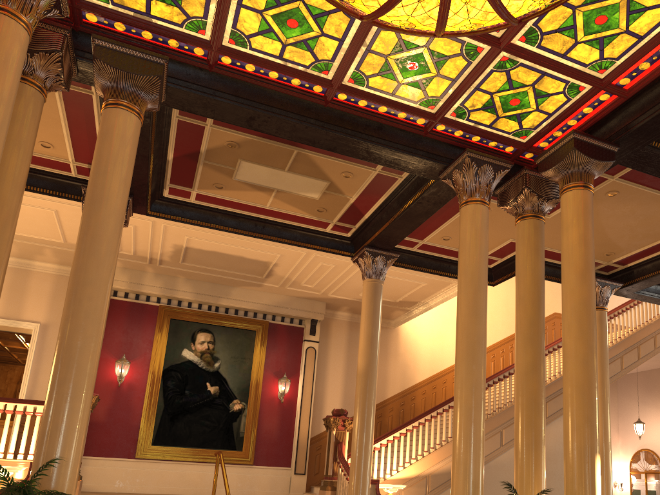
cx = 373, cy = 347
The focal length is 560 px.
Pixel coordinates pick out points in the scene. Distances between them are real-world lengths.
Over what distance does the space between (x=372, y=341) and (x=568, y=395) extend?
411 centimetres

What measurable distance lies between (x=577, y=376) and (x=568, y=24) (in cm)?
331

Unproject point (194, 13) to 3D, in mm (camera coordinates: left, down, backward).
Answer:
(1702, -3076, -5168)

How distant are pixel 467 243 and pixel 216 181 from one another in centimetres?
397

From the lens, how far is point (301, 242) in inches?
379

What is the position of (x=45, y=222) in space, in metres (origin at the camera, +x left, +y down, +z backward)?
(6.01, -2.27, -10.19)

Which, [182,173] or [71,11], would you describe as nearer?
[71,11]

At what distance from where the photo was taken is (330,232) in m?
9.64

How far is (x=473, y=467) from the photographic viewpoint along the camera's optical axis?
5.96 meters

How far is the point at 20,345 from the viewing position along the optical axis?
44.8 ft

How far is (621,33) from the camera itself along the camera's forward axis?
5137mm

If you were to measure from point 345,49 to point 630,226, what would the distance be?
5652 mm

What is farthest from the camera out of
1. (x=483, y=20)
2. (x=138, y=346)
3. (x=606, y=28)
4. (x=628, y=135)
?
(x=138, y=346)

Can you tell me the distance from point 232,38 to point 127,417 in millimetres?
8999

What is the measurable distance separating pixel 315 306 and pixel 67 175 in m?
6.64

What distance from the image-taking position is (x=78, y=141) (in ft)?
24.1

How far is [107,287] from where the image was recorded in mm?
4947

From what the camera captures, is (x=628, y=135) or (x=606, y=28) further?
(x=628, y=135)

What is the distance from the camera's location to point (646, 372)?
17.1m

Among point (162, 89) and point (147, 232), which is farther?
point (147, 232)

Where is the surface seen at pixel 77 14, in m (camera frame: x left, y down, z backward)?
(2.80, -3.09, -5.20)

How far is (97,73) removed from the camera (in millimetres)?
5215

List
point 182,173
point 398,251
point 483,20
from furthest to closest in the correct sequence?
point 398,251 > point 182,173 > point 483,20
